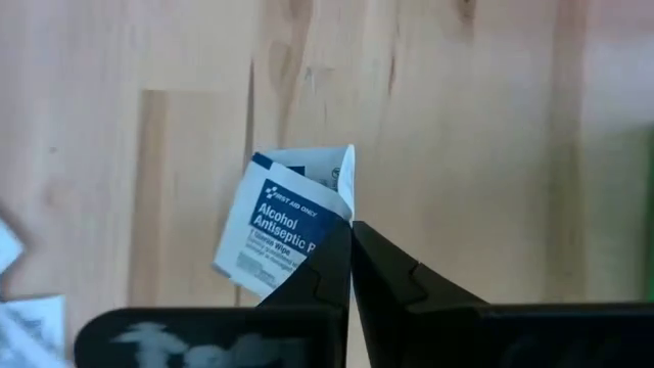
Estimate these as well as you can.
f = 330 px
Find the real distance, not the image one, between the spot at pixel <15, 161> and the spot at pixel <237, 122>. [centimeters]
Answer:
9.1cm
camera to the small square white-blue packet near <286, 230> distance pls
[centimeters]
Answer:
11.7cm
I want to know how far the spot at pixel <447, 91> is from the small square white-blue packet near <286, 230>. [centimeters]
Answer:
8.2cm
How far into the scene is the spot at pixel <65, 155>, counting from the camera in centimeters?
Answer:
13.3cm
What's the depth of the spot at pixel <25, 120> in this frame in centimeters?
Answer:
13.3cm
